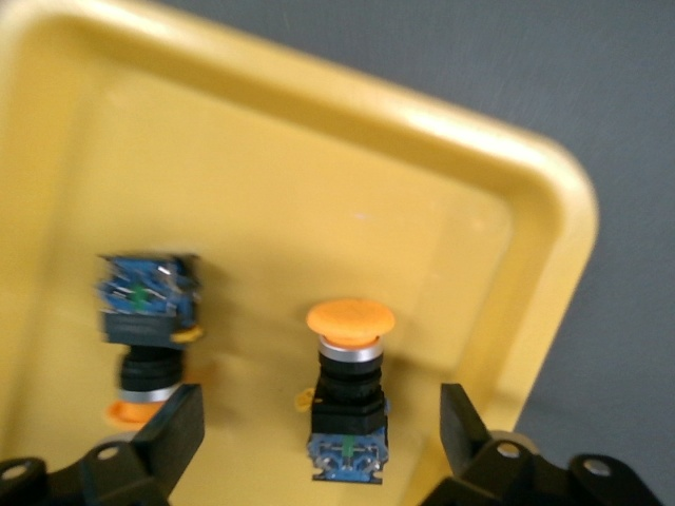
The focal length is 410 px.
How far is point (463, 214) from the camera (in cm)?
19.6
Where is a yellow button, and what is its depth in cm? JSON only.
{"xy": [350, 322], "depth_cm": 17.7}
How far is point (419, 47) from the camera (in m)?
0.189
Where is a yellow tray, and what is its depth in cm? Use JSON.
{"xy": [162, 131], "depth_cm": 19.8}
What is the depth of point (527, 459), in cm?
10.1
